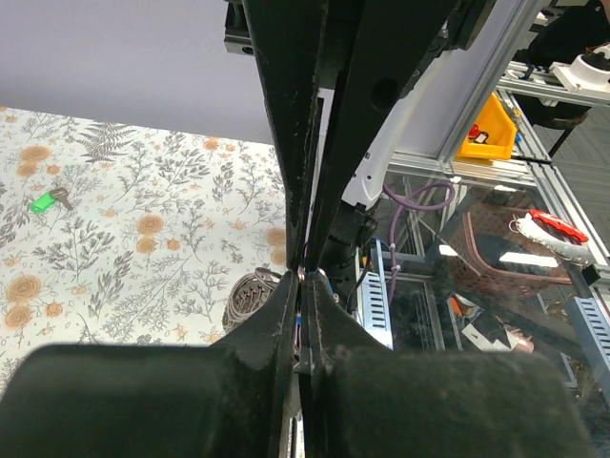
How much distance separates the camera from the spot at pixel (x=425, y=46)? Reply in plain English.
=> Seen from the camera, the spot at pixel (x=425, y=46) lies at a depth of 3.5 inches.
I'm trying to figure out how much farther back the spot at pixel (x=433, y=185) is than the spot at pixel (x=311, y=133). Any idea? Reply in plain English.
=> Along the optical axis, the spot at pixel (x=433, y=185) is offset behind the spot at pixel (x=311, y=133) by 25.7 inches.
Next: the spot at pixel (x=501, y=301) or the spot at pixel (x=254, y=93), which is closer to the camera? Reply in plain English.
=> Of the spot at pixel (x=501, y=301) and the spot at pixel (x=254, y=93), nearest the camera position is the spot at pixel (x=501, y=301).
